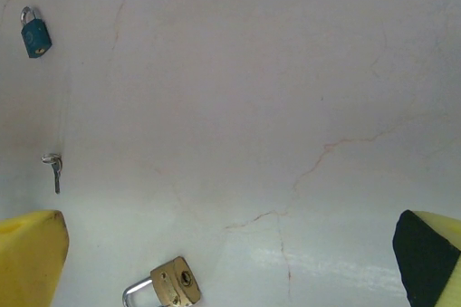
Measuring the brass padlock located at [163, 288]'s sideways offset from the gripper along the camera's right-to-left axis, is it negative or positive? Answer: Positive
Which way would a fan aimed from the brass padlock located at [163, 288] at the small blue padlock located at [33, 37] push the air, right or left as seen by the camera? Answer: Left
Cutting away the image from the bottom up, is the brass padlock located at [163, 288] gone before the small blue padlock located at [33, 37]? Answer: Yes
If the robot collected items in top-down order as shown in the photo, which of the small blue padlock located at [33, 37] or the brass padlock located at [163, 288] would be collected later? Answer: The brass padlock
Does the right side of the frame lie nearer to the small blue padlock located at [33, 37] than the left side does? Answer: No
